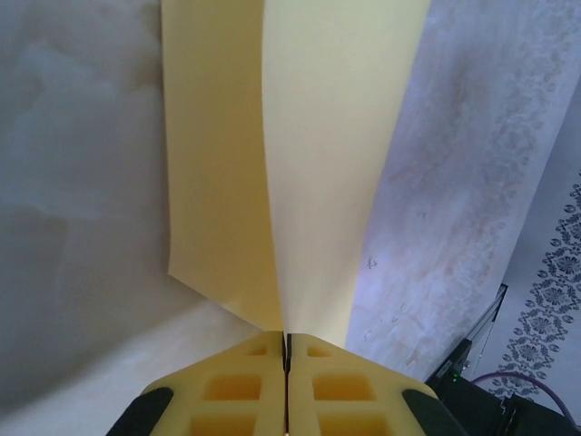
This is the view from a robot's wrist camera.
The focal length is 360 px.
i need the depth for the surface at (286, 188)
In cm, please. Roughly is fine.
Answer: I'd estimate 11 cm.
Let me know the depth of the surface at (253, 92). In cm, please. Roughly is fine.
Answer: Looks like 8 cm.
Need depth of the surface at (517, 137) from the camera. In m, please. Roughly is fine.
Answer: I'd estimate 0.33 m.
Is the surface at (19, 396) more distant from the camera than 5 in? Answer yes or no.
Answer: no
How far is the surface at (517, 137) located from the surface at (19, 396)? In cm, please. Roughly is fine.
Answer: 39 cm or so.
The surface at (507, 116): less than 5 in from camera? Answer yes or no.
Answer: no
